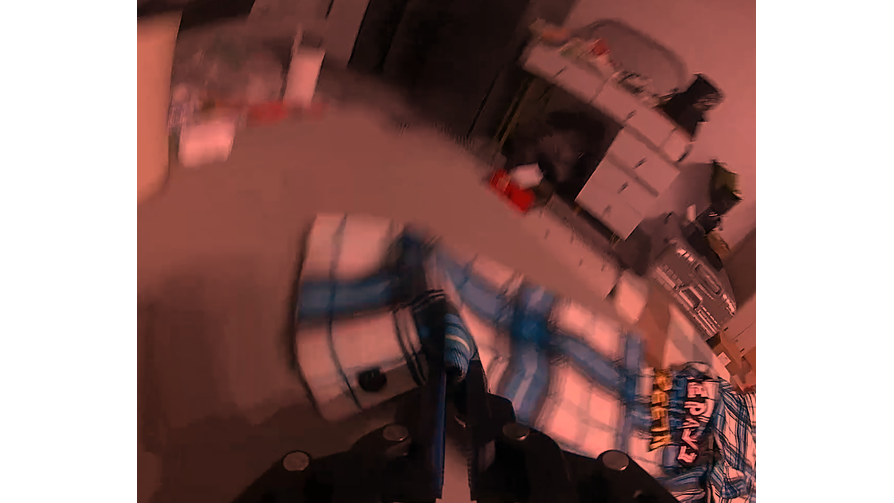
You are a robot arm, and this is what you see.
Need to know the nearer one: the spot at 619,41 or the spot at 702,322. The spot at 702,322.
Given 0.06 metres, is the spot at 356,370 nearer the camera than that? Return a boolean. False
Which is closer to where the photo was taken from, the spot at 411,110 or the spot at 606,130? The spot at 606,130.
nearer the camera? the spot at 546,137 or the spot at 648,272 The spot at 648,272.
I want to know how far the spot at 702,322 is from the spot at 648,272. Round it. Around 0.3 metres.
